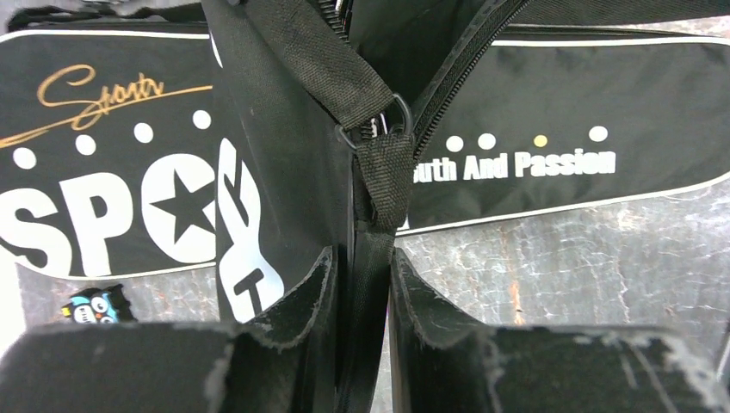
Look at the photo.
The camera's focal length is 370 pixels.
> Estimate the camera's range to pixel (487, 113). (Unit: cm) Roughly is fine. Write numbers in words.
twenty-eight centimetres
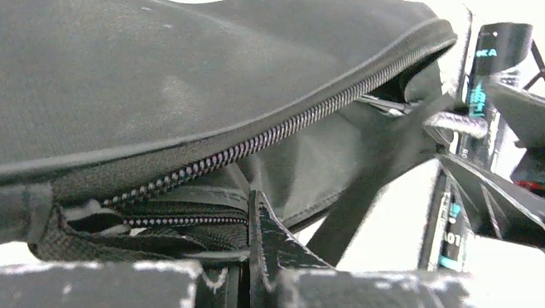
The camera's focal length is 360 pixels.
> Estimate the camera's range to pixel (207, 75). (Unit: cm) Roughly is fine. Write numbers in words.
twelve centimetres
